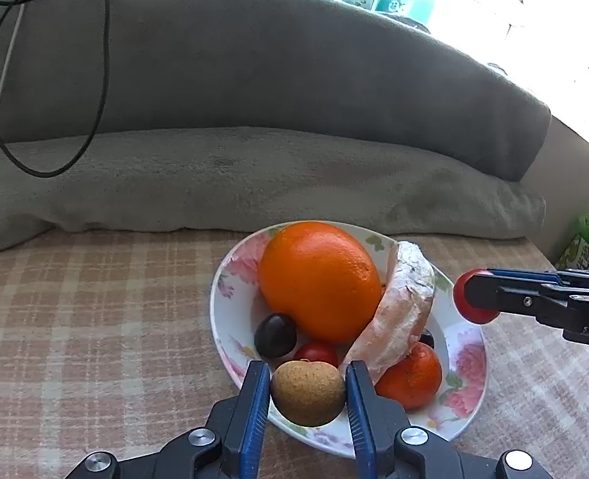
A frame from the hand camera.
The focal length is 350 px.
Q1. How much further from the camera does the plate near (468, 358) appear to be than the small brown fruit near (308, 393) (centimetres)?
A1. 9.3 cm

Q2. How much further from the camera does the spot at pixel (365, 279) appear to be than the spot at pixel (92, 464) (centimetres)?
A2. 12.3 cm

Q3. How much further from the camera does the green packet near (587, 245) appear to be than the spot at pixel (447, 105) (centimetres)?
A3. 24.9 cm

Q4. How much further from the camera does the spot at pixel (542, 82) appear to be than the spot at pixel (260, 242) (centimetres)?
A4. 101.5 cm

